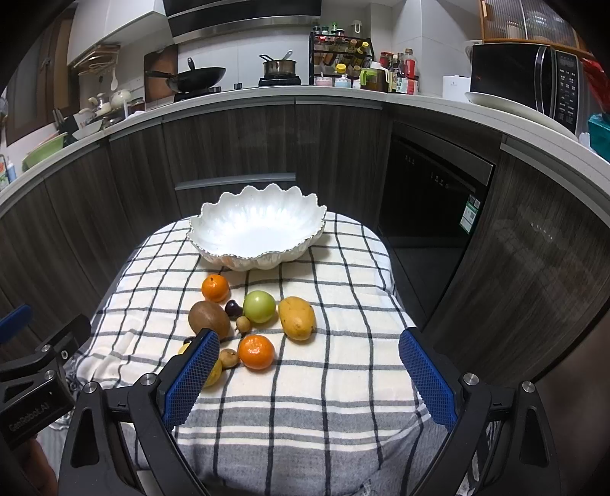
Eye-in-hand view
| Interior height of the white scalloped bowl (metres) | 0.063 meters |
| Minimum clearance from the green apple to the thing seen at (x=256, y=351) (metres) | 0.037 meters |
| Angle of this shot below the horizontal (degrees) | 36 degrees |
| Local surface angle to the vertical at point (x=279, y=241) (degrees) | 88 degrees |
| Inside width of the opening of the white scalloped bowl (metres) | 0.272 meters |
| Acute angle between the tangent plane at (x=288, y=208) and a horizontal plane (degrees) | 46 degrees |
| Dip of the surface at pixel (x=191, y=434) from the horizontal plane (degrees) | 0 degrees |
